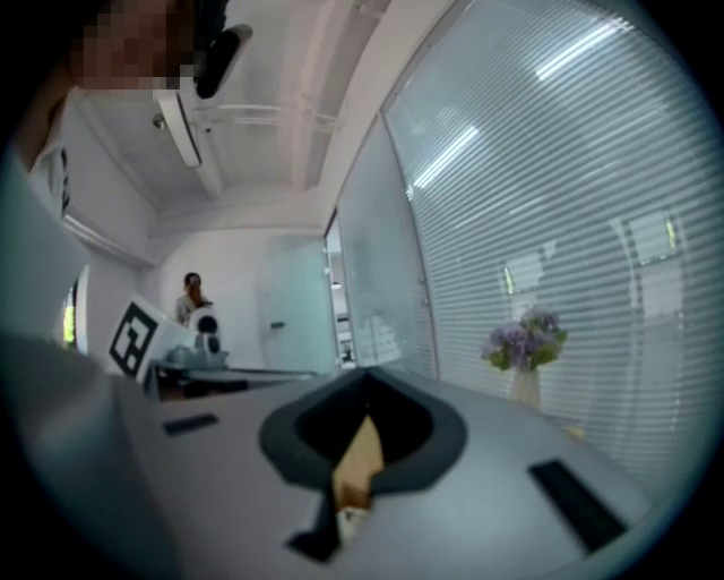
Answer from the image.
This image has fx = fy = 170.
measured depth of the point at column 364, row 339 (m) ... 1.371
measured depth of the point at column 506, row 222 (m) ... 0.379
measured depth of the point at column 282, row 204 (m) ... 2.575
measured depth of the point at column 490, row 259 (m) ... 0.439
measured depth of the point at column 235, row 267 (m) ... 2.104
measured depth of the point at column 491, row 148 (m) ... 0.363
